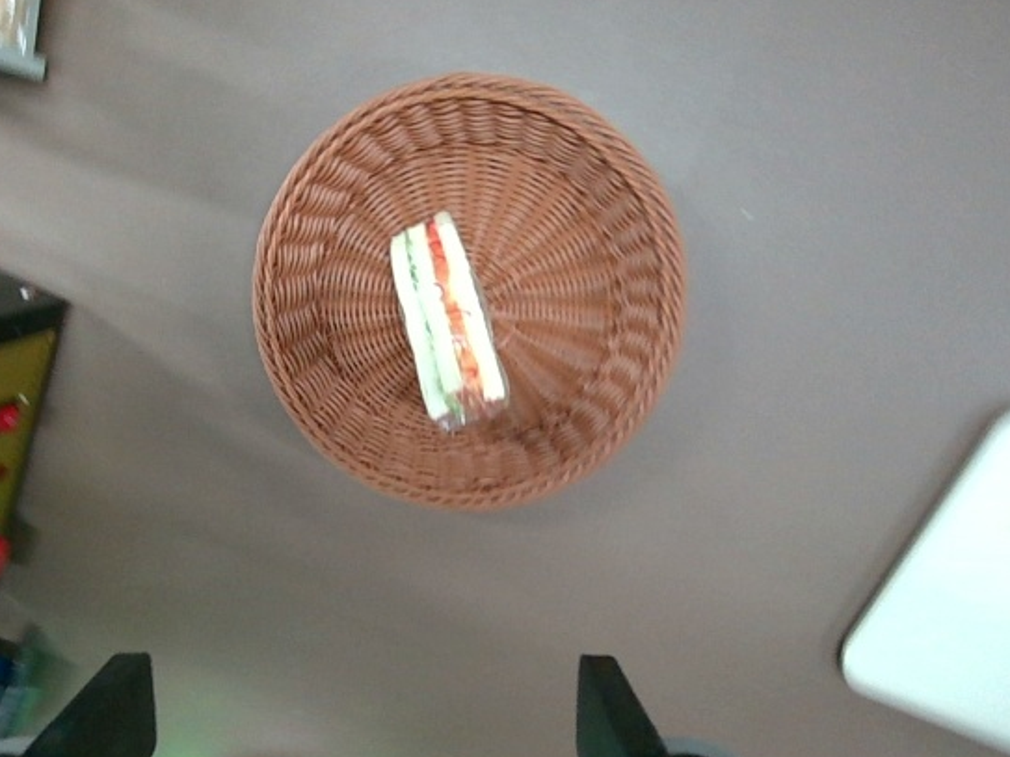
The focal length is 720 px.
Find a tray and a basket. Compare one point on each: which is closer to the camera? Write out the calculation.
Tray: at (951, 637), depth ≈ 59.8 cm
Basket: at (570, 380), depth ≈ 54.3 cm
Depths: 54.3 < 59.8
Closer to the camera: basket
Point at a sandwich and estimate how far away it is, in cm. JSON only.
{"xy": [447, 322], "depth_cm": 45.8}
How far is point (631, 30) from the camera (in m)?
0.48
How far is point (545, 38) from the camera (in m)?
0.49
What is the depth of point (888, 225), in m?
0.51
